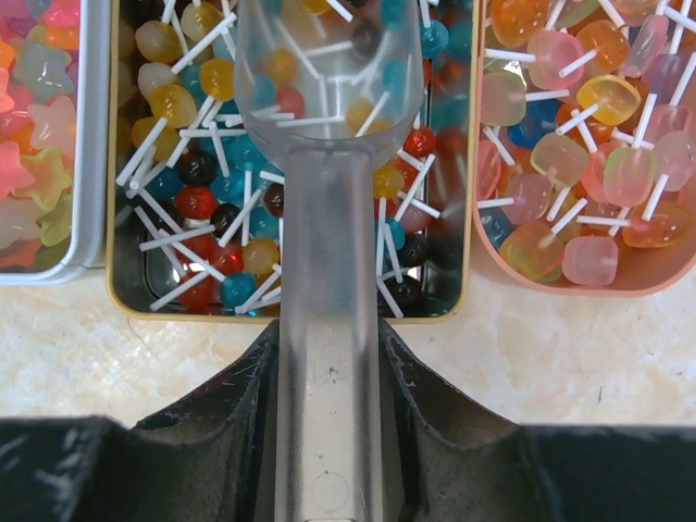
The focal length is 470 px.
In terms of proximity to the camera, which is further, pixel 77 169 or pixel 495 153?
pixel 495 153

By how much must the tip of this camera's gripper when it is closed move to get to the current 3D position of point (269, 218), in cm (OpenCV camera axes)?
(-2.5, -3.8, 2.9)

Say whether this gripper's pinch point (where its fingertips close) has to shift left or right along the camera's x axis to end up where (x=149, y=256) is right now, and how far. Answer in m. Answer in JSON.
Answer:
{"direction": "left", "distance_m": 0.068}

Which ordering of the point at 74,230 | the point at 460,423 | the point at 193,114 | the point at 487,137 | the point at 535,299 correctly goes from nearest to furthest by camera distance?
the point at 460,423 → the point at 74,230 → the point at 193,114 → the point at 487,137 → the point at 535,299

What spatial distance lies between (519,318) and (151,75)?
18.0 cm

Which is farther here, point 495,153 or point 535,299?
point 535,299

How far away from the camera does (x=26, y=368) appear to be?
0.182 metres

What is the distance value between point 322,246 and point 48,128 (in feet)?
0.372

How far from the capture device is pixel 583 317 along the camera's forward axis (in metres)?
0.221

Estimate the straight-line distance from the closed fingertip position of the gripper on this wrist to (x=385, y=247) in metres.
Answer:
0.049

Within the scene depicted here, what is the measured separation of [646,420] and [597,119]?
0.490 feet

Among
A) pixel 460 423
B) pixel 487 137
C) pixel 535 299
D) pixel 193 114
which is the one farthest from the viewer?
pixel 535 299

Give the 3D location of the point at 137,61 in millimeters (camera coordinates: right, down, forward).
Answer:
(-72, -68, 160)

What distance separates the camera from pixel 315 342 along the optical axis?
0.115 metres

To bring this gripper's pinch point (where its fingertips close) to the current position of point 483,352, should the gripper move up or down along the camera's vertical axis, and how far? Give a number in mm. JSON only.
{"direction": "down", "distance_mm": 20}

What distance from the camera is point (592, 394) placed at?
0.222 metres

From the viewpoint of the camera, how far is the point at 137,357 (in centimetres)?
18.8

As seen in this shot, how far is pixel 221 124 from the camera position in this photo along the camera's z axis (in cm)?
17.0

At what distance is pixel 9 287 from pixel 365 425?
15.7 centimetres

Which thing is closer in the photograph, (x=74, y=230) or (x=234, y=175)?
(x=74, y=230)

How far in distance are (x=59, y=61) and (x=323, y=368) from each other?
0.477 feet

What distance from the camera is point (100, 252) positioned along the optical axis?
0.460 feet

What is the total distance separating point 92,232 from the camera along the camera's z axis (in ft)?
0.438

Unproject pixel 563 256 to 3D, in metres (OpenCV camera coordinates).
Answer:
(0.085, -0.002, 0.184)

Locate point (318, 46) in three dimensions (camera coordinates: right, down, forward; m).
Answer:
(-0.009, -0.064, 0.140)

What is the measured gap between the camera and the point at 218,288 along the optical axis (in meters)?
0.176

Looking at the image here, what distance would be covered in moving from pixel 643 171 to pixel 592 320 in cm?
7.5
